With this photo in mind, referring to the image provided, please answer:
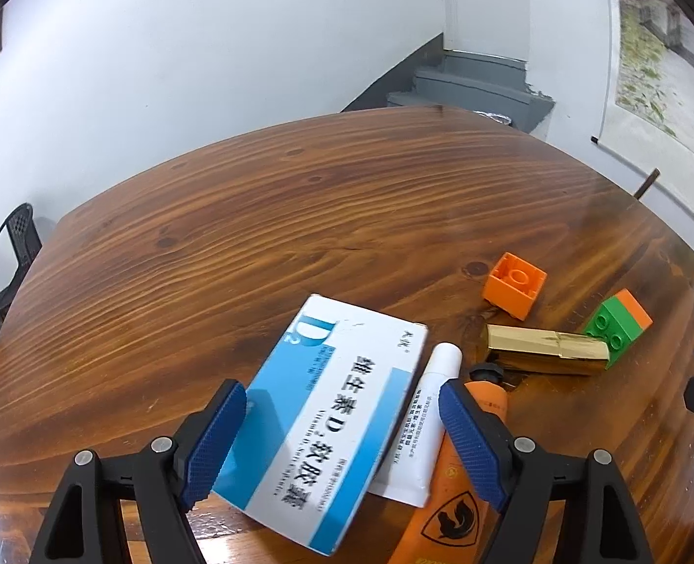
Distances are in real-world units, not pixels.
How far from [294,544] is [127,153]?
1842mm

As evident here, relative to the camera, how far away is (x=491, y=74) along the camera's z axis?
1.28 meters

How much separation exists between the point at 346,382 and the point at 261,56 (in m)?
1.73

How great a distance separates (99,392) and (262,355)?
0.12 metres

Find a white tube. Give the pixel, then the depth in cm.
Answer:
(423, 426), 10.7 cm

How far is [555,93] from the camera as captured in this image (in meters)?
0.95

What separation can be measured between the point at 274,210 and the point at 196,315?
5.11 inches

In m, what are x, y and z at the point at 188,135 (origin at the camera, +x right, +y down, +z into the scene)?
(-0.856, -0.821, 1.339)

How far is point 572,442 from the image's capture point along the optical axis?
103 mm

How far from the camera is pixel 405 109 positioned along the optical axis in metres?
0.58

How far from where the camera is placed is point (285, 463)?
0.09 meters

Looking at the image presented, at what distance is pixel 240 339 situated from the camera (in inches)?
6.57

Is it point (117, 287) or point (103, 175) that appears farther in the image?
point (103, 175)

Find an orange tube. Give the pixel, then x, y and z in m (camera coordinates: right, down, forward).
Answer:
(447, 510), at (0.038, 0.082, 0.081)

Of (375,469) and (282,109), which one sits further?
(282,109)

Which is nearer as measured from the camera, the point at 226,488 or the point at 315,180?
the point at 226,488

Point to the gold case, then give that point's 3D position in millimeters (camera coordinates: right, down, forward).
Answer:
[546, 351], at (99, 32, 122)

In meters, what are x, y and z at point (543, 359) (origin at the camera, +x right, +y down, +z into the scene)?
(0.099, 0.037, 0.124)

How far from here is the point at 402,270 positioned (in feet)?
0.65

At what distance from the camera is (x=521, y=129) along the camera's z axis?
1.08m
